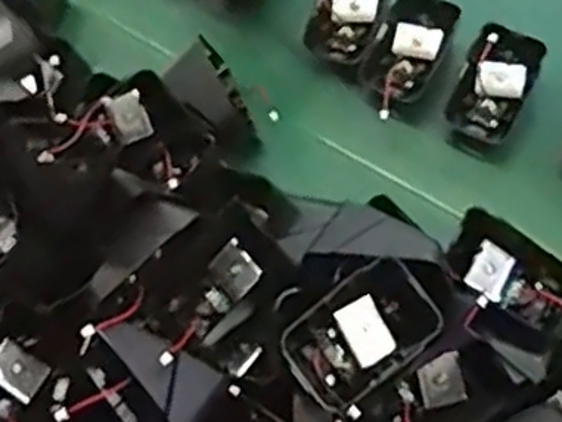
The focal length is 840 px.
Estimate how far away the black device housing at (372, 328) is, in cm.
37.8
